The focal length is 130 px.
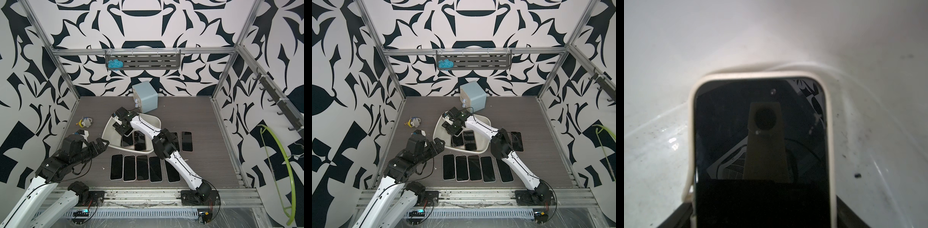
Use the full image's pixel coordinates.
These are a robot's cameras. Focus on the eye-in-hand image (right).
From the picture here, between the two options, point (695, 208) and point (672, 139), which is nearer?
point (695, 208)

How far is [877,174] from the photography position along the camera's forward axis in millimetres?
101

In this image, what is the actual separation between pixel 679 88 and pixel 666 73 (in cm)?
1.5

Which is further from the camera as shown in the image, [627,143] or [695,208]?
[627,143]

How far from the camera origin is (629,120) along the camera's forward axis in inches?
3.59

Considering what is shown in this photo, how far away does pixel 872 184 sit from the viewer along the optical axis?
10.1 centimetres

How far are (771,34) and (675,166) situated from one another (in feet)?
0.389

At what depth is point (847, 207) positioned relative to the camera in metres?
0.070

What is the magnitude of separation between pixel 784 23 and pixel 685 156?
119 mm

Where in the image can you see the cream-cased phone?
(761,128)

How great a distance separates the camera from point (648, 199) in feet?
0.308

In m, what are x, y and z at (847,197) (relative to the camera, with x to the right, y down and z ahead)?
(0.054, 0.059, 0.100)

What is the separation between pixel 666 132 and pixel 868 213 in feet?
0.537

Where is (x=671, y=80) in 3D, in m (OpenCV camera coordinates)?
(-0.077, -0.023, 0.089)

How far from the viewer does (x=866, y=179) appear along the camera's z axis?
101 millimetres

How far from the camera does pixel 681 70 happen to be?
0.291 feet

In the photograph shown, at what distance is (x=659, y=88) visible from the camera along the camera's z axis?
0.090m
